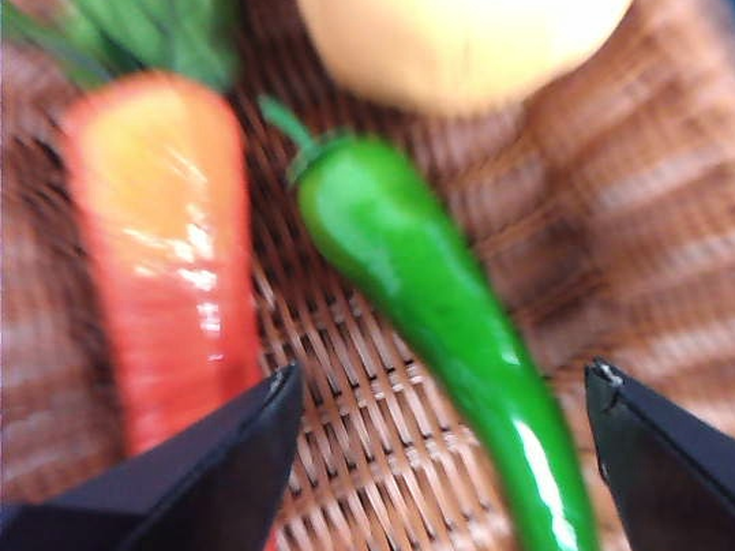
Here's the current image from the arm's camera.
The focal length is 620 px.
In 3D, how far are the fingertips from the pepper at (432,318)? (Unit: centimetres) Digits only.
3
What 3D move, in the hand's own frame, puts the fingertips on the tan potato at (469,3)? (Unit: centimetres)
right: 1, up: 8, forward: 4
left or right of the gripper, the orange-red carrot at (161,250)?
left
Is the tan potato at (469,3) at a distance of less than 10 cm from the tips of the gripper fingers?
yes
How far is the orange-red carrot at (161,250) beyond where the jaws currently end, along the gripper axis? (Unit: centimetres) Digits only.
3
